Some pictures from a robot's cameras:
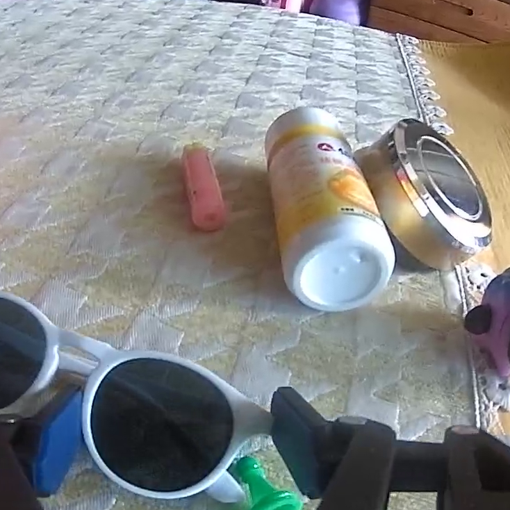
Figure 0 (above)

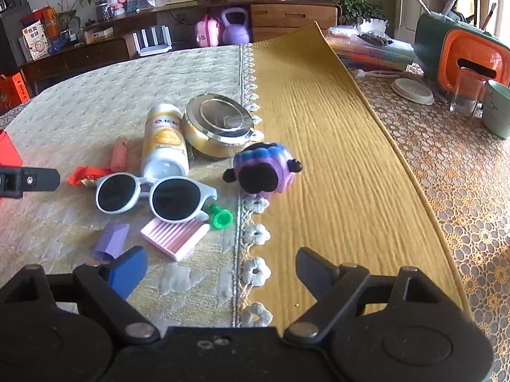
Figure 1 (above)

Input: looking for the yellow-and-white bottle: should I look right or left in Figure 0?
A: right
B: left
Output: A
